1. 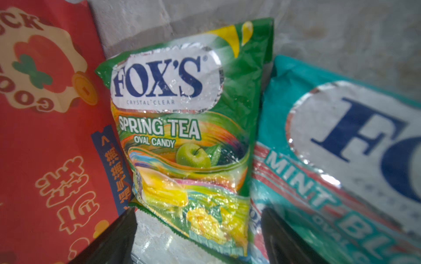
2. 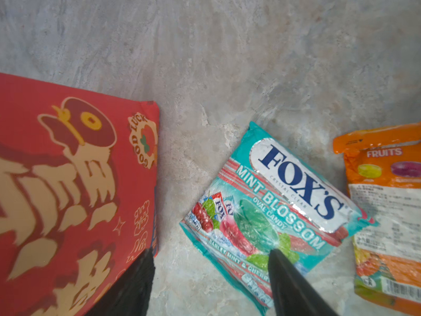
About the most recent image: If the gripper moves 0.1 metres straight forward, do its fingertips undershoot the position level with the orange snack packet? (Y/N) N.
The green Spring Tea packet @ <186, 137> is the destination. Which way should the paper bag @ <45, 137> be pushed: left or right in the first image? Right.
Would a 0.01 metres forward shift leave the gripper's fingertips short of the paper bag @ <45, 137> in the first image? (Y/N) Y.
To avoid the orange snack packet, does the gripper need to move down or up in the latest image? Down.
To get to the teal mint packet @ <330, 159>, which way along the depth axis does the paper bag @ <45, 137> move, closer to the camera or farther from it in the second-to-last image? Closer.
